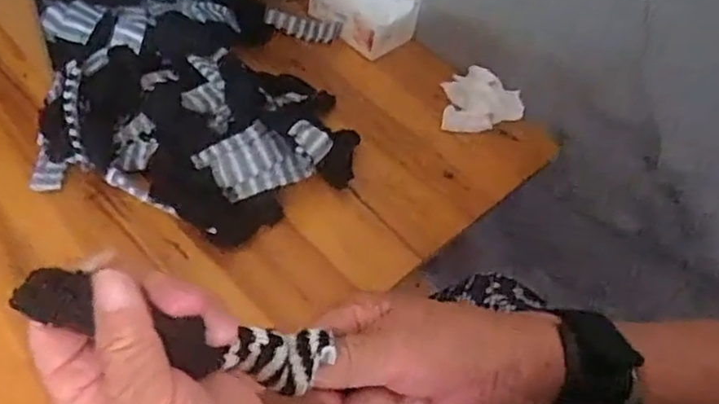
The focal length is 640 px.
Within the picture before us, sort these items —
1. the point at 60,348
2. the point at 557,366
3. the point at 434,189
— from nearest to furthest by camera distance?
the point at 60,348
the point at 557,366
the point at 434,189

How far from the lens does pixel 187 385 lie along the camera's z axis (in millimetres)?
257

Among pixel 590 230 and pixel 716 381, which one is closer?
pixel 716 381

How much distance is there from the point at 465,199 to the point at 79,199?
0.43m

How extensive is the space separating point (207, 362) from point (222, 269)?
0.38 m

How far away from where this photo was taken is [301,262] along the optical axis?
0.68 meters

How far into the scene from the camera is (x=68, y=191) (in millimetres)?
681

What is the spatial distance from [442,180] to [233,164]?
243 millimetres

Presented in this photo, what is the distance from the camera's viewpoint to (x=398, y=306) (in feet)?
1.12

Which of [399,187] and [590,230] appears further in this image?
[590,230]

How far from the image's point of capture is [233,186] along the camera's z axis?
67.4cm

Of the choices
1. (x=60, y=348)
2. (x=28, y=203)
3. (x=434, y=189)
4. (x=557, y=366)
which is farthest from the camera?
(x=434, y=189)

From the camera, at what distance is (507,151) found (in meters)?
0.78

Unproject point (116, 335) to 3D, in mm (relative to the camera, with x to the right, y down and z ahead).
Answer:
(-94, 51, 246)

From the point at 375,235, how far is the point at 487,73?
268 mm

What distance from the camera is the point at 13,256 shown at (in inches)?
24.43

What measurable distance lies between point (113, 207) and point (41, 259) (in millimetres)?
88

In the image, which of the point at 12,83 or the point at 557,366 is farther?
the point at 12,83

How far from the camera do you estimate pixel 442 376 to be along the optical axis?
12.85 inches

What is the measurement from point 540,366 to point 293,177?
41.2 cm

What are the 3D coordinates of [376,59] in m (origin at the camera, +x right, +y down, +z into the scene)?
(0.021, -0.194, 0.860)

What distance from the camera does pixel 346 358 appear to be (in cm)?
31.9

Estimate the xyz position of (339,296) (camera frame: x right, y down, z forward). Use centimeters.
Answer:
(-2.2, 9.3, 66.2)
